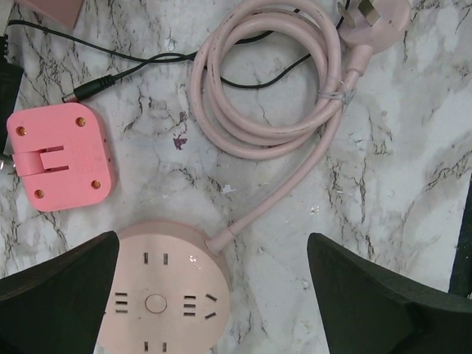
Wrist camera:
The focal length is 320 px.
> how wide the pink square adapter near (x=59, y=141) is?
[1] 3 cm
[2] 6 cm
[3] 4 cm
2
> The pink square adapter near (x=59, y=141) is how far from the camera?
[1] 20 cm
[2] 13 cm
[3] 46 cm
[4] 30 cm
1
